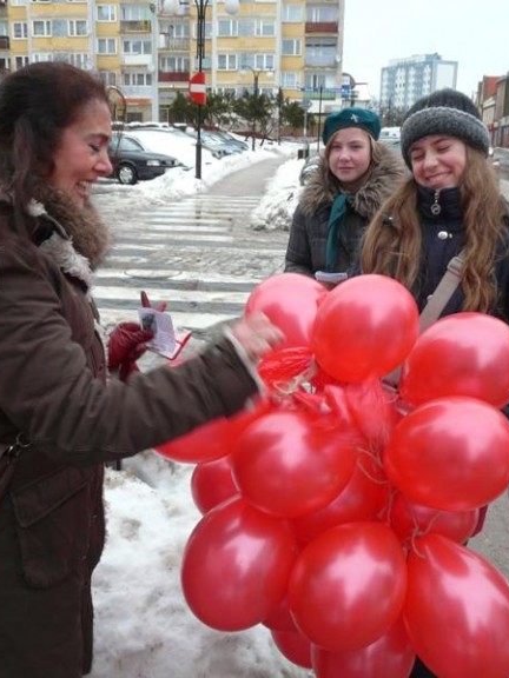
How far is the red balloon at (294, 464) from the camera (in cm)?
157.9
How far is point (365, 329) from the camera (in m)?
1.653
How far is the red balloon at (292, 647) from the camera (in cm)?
200.2
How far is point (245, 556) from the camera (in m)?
1.689
